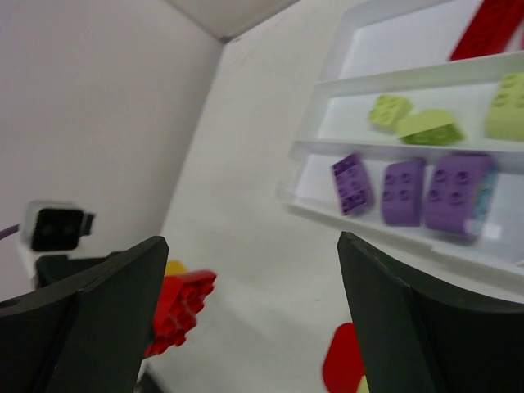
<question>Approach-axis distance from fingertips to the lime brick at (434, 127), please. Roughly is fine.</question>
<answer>14 cm</answer>
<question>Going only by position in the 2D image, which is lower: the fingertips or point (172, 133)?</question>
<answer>The fingertips</answer>
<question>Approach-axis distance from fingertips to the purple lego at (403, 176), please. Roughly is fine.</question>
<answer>12 cm</answer>
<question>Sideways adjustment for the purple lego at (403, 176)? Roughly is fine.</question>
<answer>13 cm right</answer>
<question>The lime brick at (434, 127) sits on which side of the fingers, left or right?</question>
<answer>Right</answer>
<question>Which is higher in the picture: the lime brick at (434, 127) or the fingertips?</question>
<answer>The lime brick at (434, 127)</answer>
